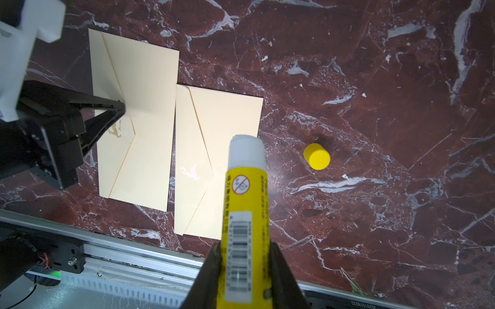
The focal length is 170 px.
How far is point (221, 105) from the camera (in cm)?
22.2
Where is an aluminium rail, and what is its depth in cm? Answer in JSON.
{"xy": [139, 256], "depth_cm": 31.7}
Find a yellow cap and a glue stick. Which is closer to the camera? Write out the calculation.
Yellow cap: pixel (317, 156), depth ~ 21.0 cm
Glue stick: pixel (245, 200), depth ~ 8.5 cm
Depths: 8.5 < 21.0
Closer: glue stick
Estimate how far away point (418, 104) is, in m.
0.21
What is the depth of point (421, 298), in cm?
30.1
